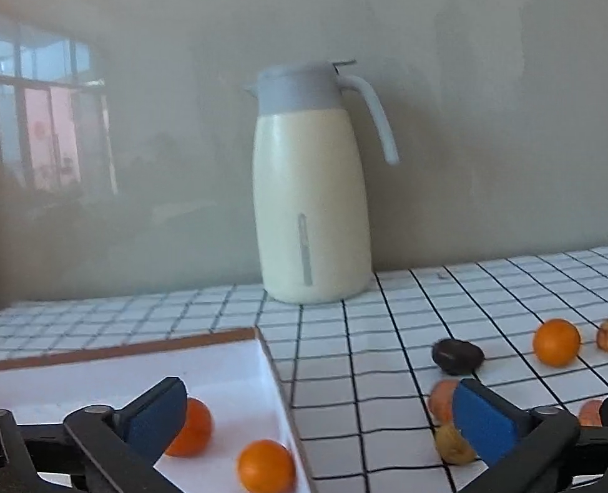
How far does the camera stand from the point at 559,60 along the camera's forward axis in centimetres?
56.6

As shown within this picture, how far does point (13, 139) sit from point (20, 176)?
6.1 centimetres

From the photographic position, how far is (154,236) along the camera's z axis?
2.097 feet

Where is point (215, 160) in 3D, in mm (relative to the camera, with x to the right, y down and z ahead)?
(-120, -116, 616)

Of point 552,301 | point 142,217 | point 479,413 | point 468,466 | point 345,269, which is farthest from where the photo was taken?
point 142,217

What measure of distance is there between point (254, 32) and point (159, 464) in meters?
0.532

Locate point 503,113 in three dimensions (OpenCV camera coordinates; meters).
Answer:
(0.273, -0.188, 0.587)

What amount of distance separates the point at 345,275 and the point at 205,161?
0.251 meters

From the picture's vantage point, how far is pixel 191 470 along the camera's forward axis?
0.251 metres

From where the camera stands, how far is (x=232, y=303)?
0.556 metres

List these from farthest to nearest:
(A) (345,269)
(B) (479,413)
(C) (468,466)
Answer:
(A) (345,269), (C) (468,466), (B) (479,413)

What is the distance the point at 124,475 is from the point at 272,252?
0.457m

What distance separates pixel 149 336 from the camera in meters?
0.479

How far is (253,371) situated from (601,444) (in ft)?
0.995

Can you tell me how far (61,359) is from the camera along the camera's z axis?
1.086 ft

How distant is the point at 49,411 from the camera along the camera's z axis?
1.050 feet

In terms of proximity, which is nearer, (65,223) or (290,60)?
(290,60)

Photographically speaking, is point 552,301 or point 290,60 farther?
point 290,60

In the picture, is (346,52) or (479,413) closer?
(479,413)

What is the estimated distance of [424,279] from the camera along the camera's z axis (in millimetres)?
566

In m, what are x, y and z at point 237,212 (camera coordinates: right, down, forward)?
(-0.090, -0.046, 0.629)

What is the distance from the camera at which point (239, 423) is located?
300 mm

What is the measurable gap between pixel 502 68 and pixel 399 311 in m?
0.375
